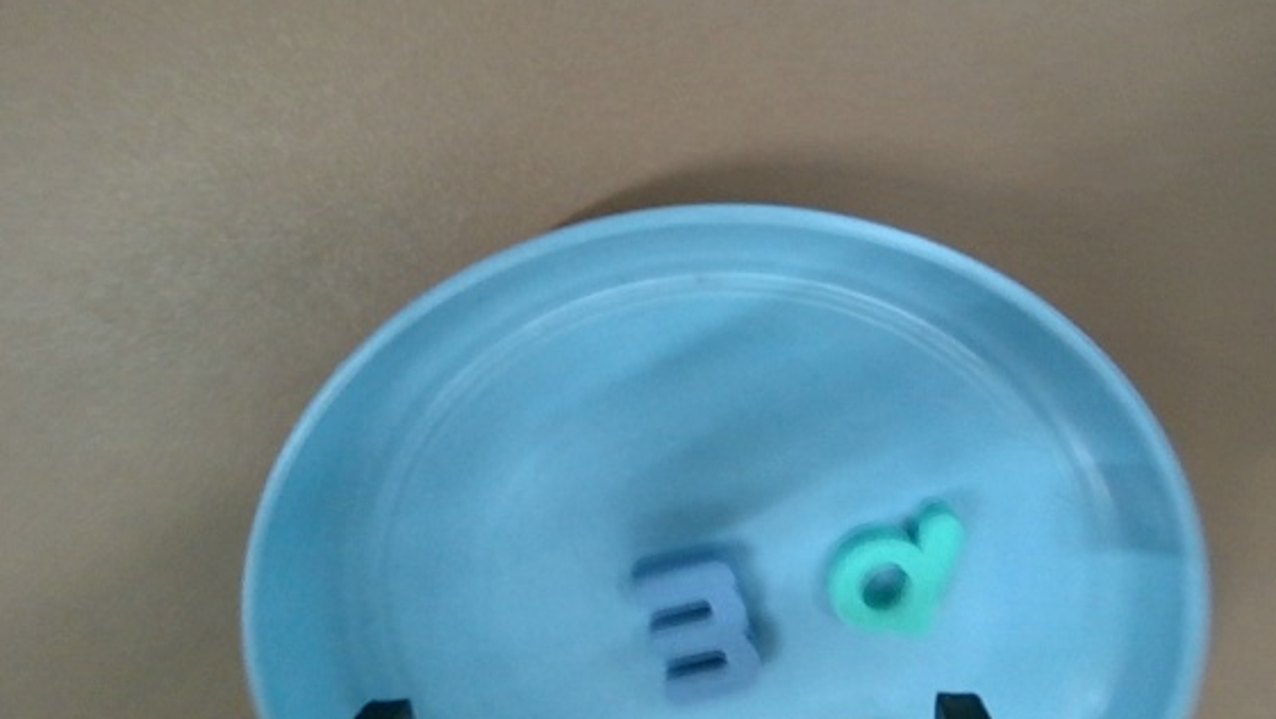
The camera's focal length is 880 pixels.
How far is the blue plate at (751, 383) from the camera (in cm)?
17.4
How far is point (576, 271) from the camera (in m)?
0.164
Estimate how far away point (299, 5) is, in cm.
16.0
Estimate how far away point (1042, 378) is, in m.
0.172
